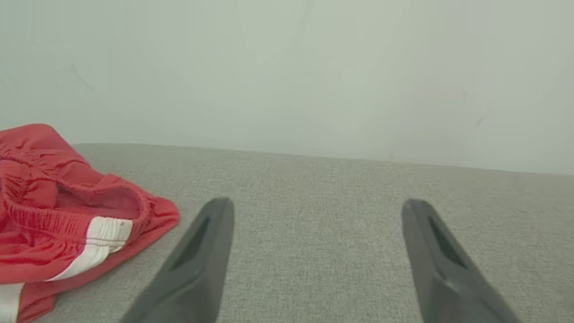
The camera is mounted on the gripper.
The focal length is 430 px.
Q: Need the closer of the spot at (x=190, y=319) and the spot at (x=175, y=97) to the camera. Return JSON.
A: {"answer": "spot at (x=190, y=319)"}
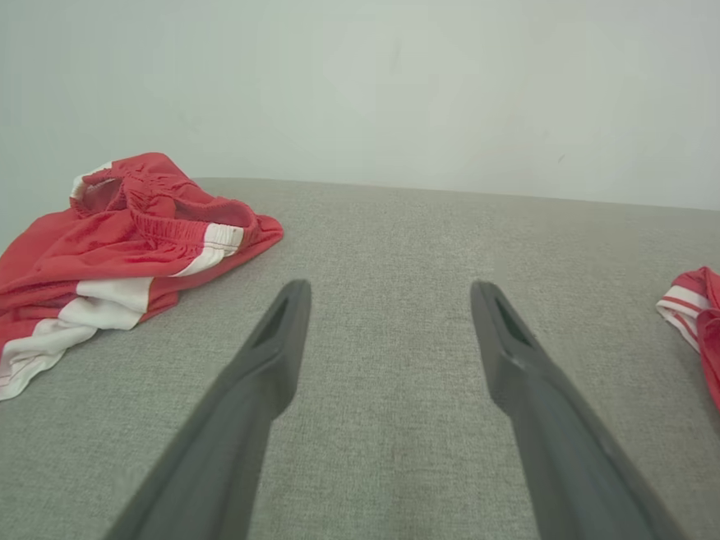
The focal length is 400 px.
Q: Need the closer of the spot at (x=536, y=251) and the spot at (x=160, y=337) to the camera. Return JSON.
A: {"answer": "spot at (x=160, y=337)"}
